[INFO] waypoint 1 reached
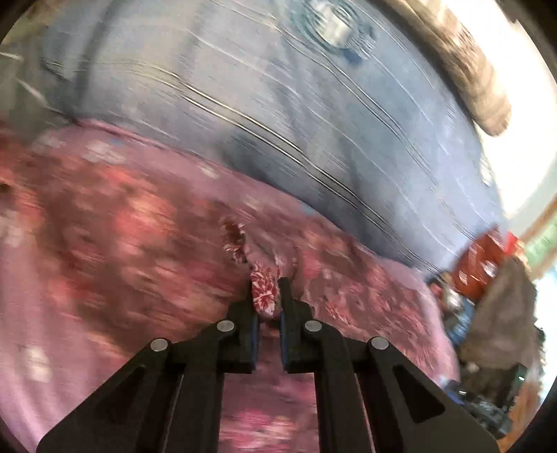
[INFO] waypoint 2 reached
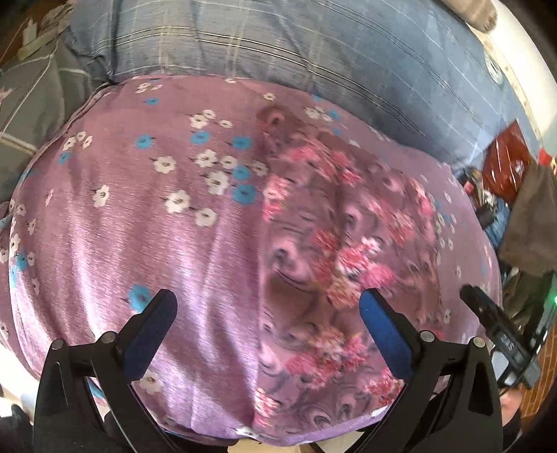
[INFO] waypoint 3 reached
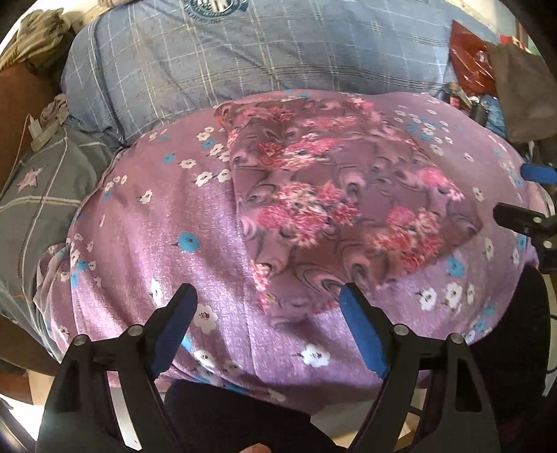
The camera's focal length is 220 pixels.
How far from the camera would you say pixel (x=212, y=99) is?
About 44 centimeters.

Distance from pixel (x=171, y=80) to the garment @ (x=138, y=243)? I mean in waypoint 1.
About 20 centimeters.

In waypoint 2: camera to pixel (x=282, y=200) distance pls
About 17 centimeters.

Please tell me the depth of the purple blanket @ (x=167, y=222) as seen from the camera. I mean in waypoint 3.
About 21 centimeters.

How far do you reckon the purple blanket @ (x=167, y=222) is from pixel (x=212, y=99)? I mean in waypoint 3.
About 39 centimeters.

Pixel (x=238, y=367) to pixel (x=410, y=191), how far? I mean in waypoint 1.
About 36 centimeters.

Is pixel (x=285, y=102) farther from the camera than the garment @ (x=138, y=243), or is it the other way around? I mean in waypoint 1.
Pixel (x=285, y=102).

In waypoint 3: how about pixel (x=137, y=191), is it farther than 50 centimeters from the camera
Nope.

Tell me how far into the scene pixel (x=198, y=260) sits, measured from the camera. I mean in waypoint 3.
About 18 centimeters.

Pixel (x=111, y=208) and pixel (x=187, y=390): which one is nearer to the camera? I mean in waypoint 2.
Pixel (x=187, y=390).

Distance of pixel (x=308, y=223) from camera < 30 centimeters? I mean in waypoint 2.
Yep.

